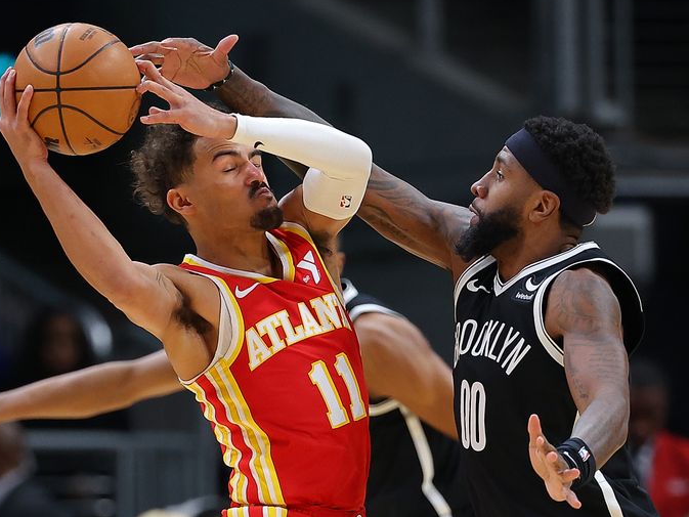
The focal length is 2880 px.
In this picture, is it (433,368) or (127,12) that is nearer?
(433,368)

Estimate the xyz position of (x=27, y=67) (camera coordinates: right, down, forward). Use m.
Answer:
(-1.00, -0.61, 9.12)

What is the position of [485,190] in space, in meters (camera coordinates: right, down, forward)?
(0.49, -0.23, 9.93)

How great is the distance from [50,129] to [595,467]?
2.13 m

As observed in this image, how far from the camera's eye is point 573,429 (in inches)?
337

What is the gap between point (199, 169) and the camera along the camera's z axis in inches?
392

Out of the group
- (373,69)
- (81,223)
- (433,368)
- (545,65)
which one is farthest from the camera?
(373,69)

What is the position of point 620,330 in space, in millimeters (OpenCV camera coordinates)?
(869, 225, 9063)

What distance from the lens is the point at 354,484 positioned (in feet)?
31.7

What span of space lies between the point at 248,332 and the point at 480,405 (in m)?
0.81

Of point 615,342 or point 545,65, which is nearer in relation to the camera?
point 615,342

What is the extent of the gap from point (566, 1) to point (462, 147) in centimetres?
372

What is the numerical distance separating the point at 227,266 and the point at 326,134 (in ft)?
2.01

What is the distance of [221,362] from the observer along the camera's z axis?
950cm

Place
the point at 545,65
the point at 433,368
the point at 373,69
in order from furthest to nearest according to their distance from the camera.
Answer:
the point at 373,69
the point at 545,65
the point at 433,368

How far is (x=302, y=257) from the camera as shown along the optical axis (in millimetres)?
10052

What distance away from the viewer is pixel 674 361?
2220 cm

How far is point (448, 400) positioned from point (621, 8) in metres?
12.5

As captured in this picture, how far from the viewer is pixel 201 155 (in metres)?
9.97

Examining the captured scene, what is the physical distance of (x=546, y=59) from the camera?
21.1 metres

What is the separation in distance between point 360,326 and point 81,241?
2585 millimetres

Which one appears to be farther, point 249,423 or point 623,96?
point 623,96

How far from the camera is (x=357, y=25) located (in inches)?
1012
